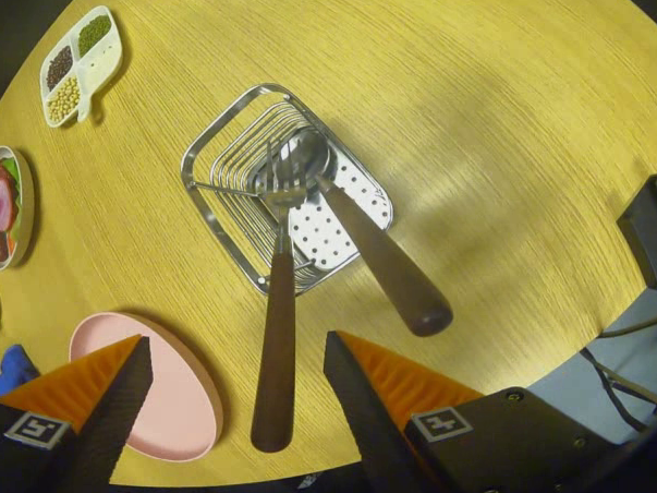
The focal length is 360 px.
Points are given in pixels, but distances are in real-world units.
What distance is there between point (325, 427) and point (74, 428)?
9.77 inches

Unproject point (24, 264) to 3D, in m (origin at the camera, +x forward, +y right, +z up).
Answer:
(0.355, -0.402, -0.044)

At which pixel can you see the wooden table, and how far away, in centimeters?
(491,69), 21.3 centimeters

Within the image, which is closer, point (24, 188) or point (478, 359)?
point (478, 359)

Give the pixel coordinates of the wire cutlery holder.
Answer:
(231, 144)

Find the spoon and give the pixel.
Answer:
(373,242)

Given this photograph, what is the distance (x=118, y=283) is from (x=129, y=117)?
7.76 inches

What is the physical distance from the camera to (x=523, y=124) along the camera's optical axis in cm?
21.4

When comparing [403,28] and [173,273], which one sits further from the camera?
[173,273]

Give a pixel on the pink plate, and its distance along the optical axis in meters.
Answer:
(177, 406), 0.299 meters

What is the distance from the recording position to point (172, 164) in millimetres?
286

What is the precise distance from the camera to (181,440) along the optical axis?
299 mm

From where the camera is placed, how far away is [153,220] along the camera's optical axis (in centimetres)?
29.5

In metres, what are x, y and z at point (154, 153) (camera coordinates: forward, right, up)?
(0.290, -0.159, 0.098)

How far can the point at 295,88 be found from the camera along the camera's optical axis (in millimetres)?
252

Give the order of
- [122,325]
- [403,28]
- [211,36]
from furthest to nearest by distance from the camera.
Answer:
[122,325] → [211,36] → [403,28]

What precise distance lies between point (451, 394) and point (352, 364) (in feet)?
0.133

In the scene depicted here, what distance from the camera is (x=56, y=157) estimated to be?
0.330m

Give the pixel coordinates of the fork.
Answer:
[277, 331]

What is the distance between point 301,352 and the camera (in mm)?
269

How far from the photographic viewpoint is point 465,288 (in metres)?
0.238

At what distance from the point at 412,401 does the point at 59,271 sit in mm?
415
